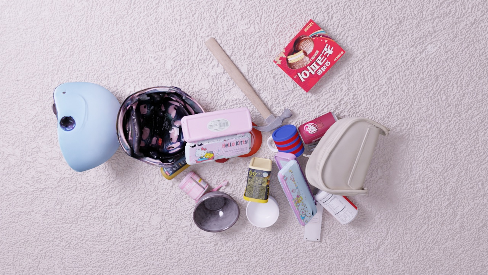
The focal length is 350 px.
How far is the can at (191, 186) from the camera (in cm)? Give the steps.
Edges: (184, 177), (203, 194)
Actual span ≈ 8.0 cm
Span in the image = sqrt((203 - 184)^2 + (194 - 177)^2) = 25 px
Depth = focal length * actual span / span in the image = 350 * 8.0 / 25 = 112.0 cm
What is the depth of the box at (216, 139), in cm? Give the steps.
Edges: (183, 138), (252, 128)
Actual span ≈ 19.8 cm
Span in the image = sqrt((252 - 183)^2 + (138 - 128)^2) = 70 px
Depth = focal length * actual span / span in the image = 350 * 19.8 / 70 = 99.0 cm
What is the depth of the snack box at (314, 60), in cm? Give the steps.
Edges: (328, 35), (289, 76)
Actual span ≈ 16.2 cm
Span in the image = sqrt((328 - 289)^2 + (76 - 35)^2) = 57 px
Depth = focal length * actual span / span in the image = 350 * 16.2 / 57 = 99.5 cm
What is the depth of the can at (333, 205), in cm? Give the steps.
Edges: (315, 187), (351, 221)
Actual span ≈ 15.0 cm
Span in the image = sqrt((351 - 315)^2 + (221 - 187)^2) = 50 px
Depth = focal length * actual span / span in the image = 350 * 15.0 / 50 = 105.0 cm
